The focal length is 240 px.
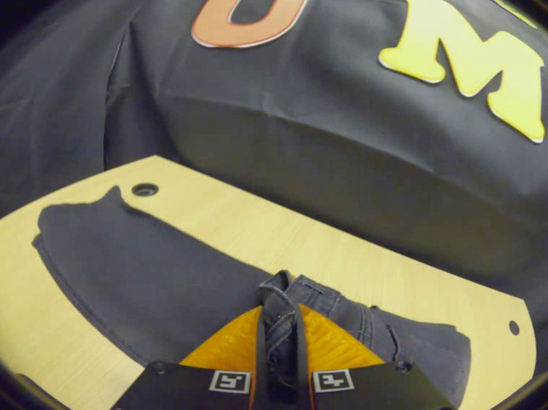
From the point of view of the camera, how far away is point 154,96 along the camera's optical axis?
422 millimetres

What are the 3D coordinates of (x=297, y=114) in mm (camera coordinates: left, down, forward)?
(-42, -185, 383)

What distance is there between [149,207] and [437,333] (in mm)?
504

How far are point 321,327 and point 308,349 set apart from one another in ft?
0.077

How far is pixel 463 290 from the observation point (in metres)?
0.330

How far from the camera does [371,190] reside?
0.395 metres

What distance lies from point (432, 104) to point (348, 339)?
0.394m

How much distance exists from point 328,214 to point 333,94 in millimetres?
264

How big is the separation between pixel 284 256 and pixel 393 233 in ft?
0.784

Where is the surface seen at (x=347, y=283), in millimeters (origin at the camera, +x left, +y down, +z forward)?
(-108, 130, 309)

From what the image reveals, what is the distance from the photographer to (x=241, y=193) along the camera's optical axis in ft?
1.588

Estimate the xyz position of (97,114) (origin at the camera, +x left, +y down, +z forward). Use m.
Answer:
(0.416, -0.250, 0.382)

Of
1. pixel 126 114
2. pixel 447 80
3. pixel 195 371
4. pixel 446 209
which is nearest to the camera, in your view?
pixel 195 371

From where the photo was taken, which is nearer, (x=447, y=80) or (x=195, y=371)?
(x=195, y=371)

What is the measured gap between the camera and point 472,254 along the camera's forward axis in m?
0.354

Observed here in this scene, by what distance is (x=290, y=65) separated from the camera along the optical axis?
0.346 metres

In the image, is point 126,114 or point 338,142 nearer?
point 338,142

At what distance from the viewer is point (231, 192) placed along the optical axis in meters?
0.477

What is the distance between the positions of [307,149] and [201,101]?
0.769ft

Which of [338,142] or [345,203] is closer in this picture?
[338,142]

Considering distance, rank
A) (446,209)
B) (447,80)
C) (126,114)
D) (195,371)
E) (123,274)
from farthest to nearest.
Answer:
1. (126,114)
2. (446,209)
3. (447,80)
4. (123,274)
5. (195,371)

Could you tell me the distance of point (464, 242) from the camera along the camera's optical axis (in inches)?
13.85

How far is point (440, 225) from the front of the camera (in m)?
0.363
